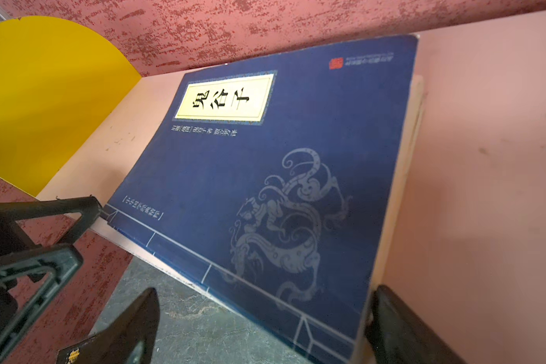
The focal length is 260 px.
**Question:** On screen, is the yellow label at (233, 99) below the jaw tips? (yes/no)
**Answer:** No.

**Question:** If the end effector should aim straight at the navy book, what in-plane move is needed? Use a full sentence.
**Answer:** Depth aside, aligning with the navy book needs a move of 0.2 in to the left and 0.5 in up.

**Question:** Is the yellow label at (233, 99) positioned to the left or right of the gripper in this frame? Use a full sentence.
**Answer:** In this image, the yellow label at (233, 99) sits on the gripper's left.

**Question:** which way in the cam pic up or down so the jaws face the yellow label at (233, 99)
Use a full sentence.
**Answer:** To point straight at the yellow label at (233, 99), the robot's hand shifts in its camera picture up.

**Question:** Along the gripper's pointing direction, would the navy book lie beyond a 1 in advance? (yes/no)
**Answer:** yes

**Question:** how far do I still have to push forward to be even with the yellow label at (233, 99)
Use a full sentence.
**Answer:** Along where the gripper points, the separation between its tips and the yellow label at (233, 99) is 4.4 in.

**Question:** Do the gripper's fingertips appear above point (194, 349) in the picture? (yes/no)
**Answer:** Yes.

